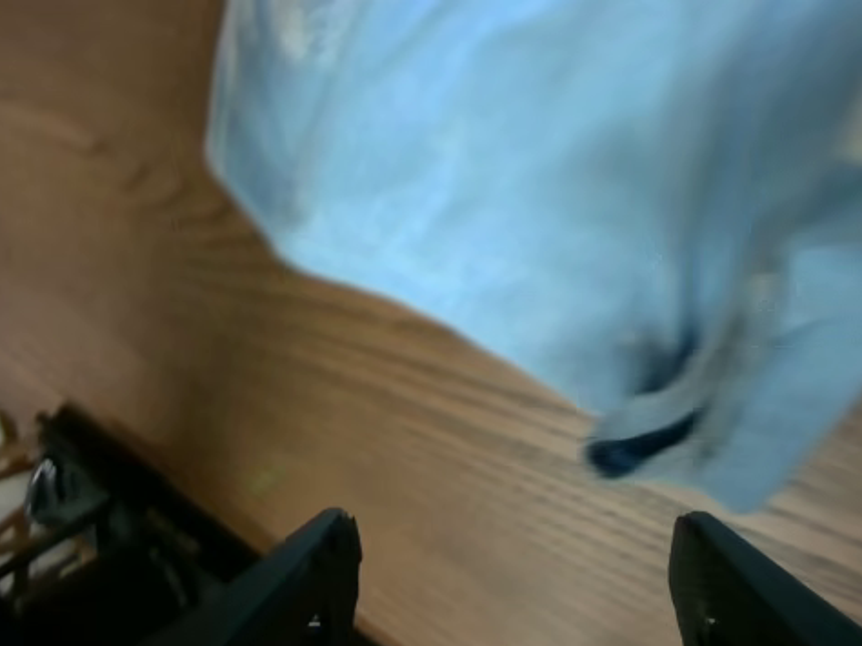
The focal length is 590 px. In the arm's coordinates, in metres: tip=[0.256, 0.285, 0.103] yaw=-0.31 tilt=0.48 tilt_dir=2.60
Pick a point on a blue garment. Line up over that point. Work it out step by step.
Blue garment: pixel (551, 166)
Going straight down, the gripper lands at: (664, 344)
Error right in the image ~ -0.042 m
Error up in the image ~ 0.052 m
Image right, in the arm's axes = (cos(yaw), sin(yaw)) = (cos(-0.31), sin(-0.31)) = (0.952, -0.305)
Image up, in the arm's axes = (-sin(yaw), cos(yaw)) = (0.305, 0.952)
Move = error right * image right + error up * image up = -0.042 * (0.952, -0.305) + 0.052 * (0.305, 0.952) = (-0.024, 0.062) m
New position = tip + move = (0.256, 0.285) + (-0.024, 0.062) = (0.232, 0.347) m
Distance to move = sqrt((-0.024)**2 + 0.062**2) = 0.066 m
Already lined up (within 0.02 m)? 0.066 >= 0.02, so no
